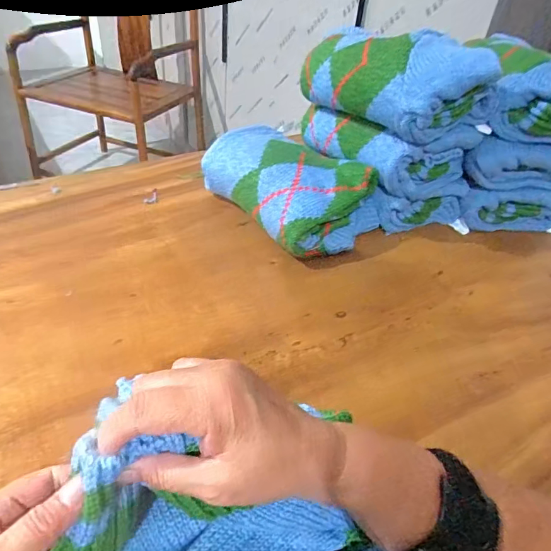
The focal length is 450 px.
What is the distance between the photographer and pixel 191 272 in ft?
1.896

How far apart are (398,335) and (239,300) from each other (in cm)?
19.4

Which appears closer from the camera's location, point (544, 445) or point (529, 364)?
point (544, 445)

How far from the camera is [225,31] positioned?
183.7 centimetres

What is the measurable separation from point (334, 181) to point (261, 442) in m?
0.471

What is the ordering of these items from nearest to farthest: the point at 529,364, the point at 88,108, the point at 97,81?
the point at 529,364 → the point at 88,108 → the point at 97,81

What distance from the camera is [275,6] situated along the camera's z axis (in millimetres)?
1507

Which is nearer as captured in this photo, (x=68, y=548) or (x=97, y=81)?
(x=68, y=548)

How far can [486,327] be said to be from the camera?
546 millimetres

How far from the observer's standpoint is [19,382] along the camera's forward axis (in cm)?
43.3

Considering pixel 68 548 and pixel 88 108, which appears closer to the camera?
pixel 68 548

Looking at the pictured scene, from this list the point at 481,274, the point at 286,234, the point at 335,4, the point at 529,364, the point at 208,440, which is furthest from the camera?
the point at 335,4

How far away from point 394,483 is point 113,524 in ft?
0.516

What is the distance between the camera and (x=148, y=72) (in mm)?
2113

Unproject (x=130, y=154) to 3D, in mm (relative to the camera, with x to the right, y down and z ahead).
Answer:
(-808, -675, 2486)

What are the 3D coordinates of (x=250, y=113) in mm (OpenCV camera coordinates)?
(-104, -673, 1860)

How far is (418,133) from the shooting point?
56.6 centimetres

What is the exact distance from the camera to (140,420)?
216 mm

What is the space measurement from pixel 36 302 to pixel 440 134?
549 millimetres

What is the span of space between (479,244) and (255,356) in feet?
1.454

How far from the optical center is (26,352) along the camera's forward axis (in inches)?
18.20

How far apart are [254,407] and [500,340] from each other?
40.7 centimetres

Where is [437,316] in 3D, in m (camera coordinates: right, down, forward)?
(0.200, 0.051, 0.551)
